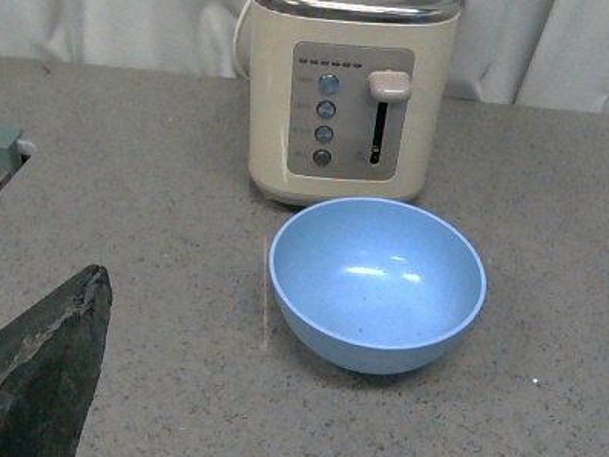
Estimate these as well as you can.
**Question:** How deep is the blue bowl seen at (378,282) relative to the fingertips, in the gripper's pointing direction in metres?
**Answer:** 0.262 m

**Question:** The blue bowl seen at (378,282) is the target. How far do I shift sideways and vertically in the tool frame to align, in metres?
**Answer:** right 0.045 m; down 0.218 m

